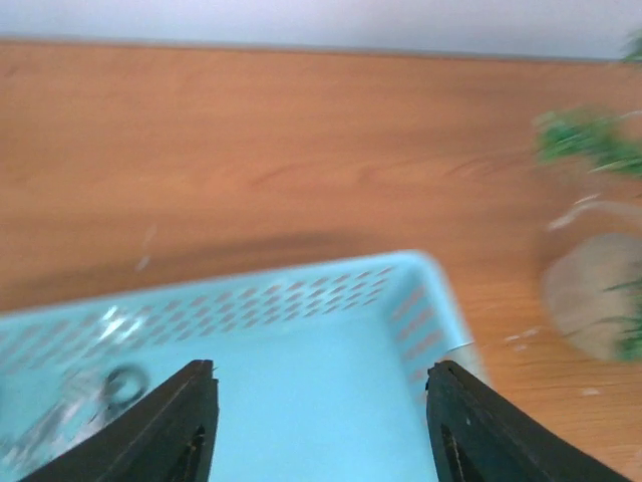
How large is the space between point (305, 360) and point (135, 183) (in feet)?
0.718

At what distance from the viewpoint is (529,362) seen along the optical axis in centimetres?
31.2

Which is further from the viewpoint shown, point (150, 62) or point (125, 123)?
point (150, 62)

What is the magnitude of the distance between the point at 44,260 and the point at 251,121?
0.227 meters

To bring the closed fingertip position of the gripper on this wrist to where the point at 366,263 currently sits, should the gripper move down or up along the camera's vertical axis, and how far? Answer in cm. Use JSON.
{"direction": "up", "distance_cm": 2.2}

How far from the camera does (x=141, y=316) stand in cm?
23.3

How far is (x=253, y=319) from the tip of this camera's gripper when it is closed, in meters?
0.186

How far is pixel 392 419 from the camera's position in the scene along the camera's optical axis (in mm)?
277

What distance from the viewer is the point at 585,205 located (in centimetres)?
40.2

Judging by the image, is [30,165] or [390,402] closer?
[390,402]

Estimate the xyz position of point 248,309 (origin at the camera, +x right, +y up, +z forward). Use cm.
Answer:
(-4.6, -4.4, 25.9)

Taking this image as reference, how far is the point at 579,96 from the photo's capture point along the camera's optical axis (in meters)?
0.492

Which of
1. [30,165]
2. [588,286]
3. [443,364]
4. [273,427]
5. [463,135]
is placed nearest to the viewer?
[443,364]

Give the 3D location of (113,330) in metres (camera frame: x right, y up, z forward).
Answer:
(-0.125, -0.054, 0.239)

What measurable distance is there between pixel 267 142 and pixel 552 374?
0.326m

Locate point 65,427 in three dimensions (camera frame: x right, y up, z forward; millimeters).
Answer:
(-161, -118, 248)

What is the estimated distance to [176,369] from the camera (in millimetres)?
277

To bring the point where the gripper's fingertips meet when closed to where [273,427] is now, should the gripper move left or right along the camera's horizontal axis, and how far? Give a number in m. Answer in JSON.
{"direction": "left", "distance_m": 0.031}

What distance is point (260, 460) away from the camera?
0.835 feet

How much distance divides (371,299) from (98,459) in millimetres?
241

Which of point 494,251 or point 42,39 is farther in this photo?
point 42,39

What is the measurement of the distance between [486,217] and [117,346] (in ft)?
1.094

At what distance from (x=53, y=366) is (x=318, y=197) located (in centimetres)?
24.3

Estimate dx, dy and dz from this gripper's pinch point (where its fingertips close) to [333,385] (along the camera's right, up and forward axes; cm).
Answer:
(1.0, -6.8, 18.8)

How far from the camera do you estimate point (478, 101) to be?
0.464 m

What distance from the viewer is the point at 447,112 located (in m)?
0.448

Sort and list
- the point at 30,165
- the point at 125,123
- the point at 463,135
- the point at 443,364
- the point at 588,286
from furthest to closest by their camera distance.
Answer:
the point at 463,135 → the point at 125,123 → the point at 30,165 → the point at 588,286 → the point at 443,364
